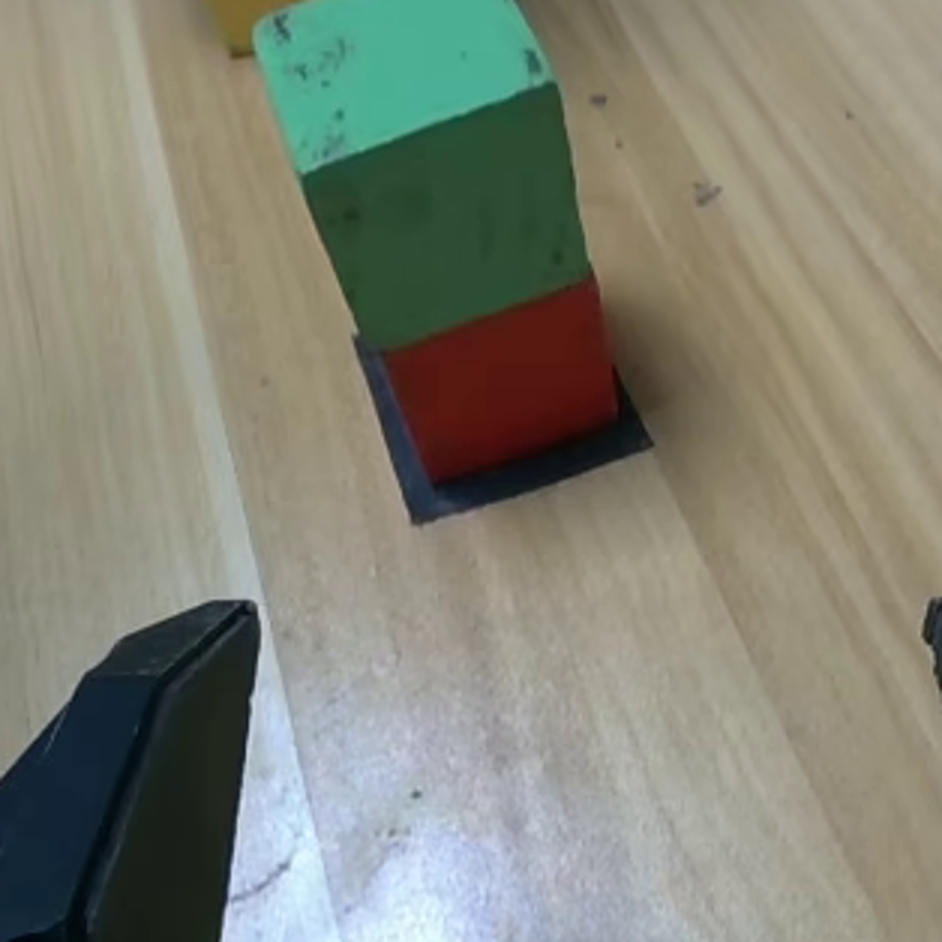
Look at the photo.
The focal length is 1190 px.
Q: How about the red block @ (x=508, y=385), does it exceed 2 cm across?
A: yes
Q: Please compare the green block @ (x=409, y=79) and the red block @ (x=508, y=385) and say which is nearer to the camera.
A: The green block, I think.
